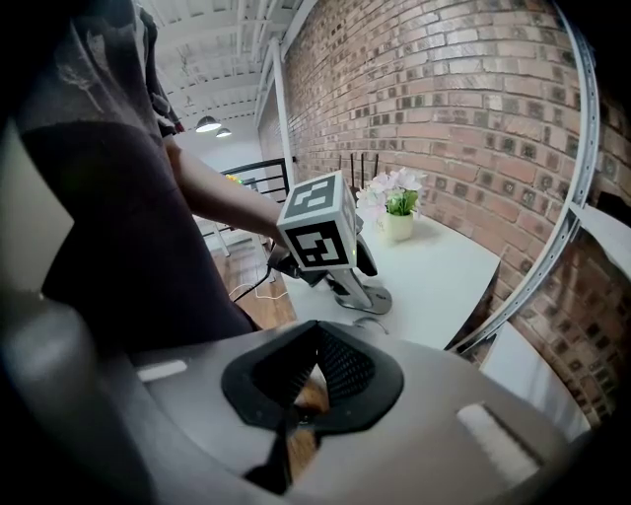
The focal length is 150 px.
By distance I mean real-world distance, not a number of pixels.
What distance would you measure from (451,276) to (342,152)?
3.165ft

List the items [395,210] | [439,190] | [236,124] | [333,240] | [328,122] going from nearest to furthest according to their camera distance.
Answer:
[333,240] → [395,210] → [439,190] → [328,122] → [236,124]

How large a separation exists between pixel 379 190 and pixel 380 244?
152 mm

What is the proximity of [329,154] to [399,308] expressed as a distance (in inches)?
46.29

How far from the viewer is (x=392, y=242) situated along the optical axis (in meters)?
0.411

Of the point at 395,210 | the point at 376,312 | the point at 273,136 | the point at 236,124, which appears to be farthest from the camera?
the point at 236,124

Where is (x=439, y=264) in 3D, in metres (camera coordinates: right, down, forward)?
(0.301, 0.042, 0.316)

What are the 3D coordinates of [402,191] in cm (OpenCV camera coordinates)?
(20.2, -13.8, 32.3)

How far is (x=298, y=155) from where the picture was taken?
1.679 metres

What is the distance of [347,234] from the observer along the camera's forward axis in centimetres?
12.5

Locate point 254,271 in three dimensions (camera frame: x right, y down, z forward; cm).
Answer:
(-68.2, 24.5, 148.0)

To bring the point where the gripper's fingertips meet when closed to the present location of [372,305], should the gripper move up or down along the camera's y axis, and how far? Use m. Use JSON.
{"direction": "down", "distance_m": 0.041}

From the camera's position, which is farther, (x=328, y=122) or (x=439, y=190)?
(x=328, y=122)

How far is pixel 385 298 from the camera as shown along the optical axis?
9.48 inches

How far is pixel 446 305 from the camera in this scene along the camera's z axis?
22.7cm

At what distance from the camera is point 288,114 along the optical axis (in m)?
1.536

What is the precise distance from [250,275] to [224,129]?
483.5 centimetres

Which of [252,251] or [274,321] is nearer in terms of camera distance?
[274,321]

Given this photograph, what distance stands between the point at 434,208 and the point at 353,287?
1.801 ft

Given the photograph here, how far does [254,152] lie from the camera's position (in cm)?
412.5

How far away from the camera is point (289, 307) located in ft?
3.631

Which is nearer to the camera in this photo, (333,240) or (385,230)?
(333,240)

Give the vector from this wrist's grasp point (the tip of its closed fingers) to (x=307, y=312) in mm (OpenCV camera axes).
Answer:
(-16, 64, 153)

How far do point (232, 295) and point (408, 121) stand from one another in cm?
169.8

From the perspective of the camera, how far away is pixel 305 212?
12.7 cm

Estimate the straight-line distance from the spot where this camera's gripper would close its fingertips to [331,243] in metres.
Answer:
0.065

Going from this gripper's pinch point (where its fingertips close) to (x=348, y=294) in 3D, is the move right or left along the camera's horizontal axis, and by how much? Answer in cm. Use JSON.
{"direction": "right", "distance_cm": 4.6}
